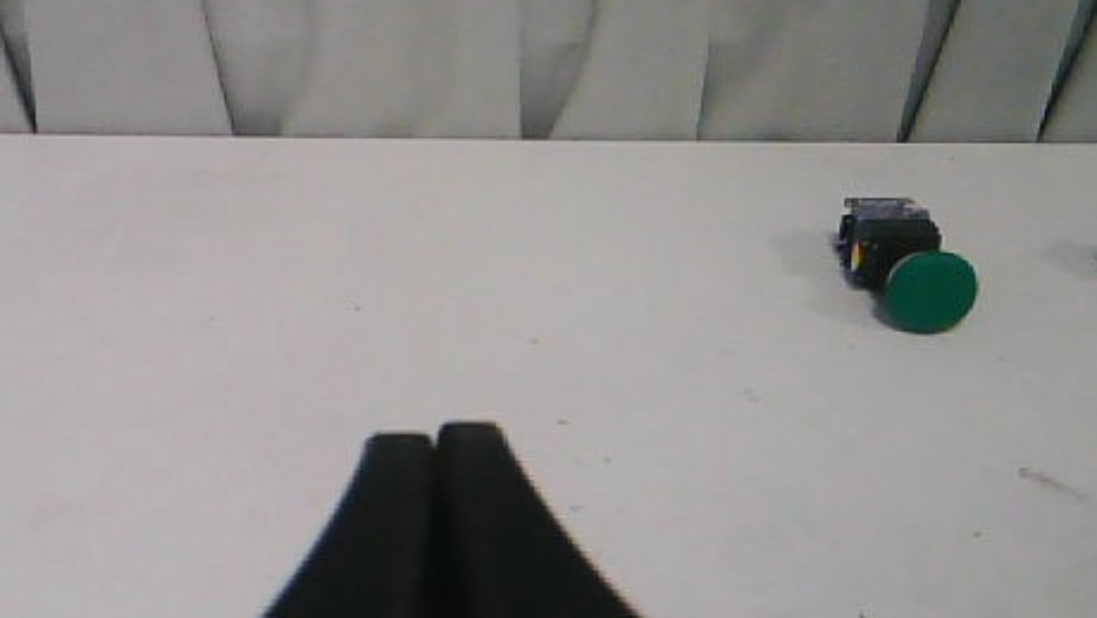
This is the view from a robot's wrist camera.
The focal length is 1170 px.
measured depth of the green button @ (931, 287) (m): 0.51
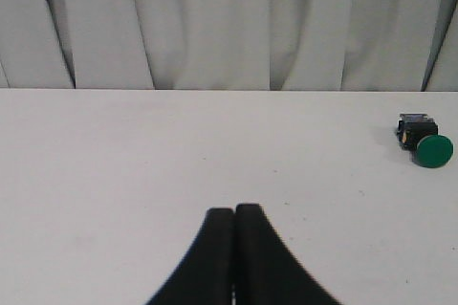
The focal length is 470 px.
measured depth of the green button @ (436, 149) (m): 0.50
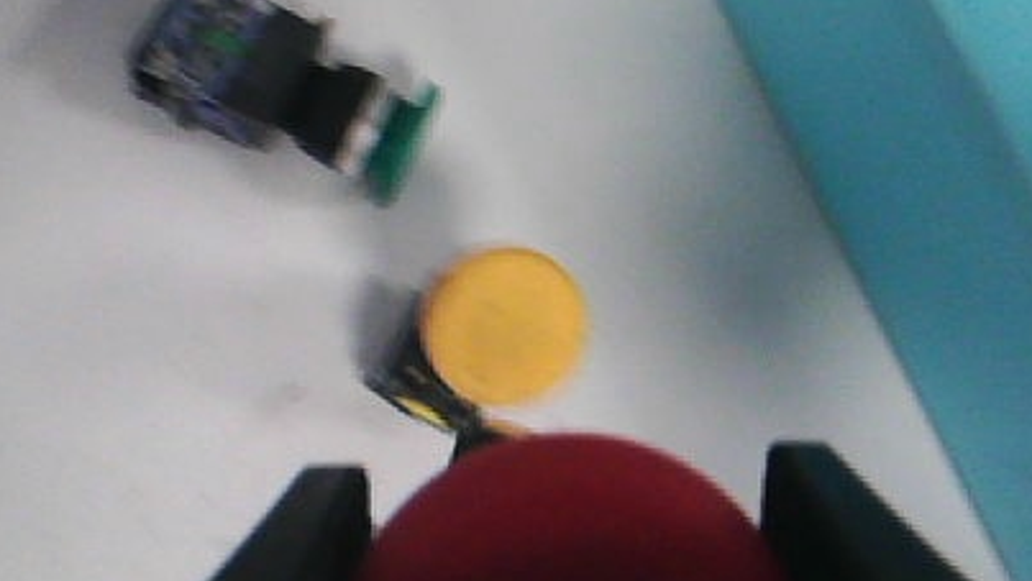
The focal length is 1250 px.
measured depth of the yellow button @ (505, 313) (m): 0.29
